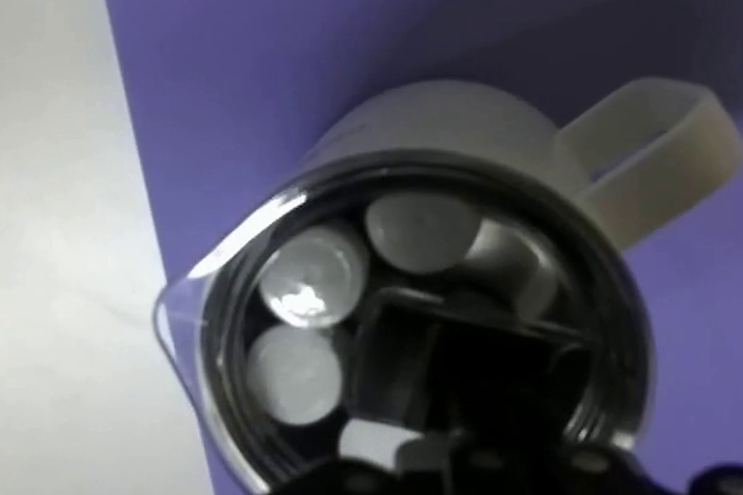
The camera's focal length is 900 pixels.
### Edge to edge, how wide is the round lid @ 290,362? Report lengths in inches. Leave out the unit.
0.8

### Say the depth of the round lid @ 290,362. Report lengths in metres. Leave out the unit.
0.182

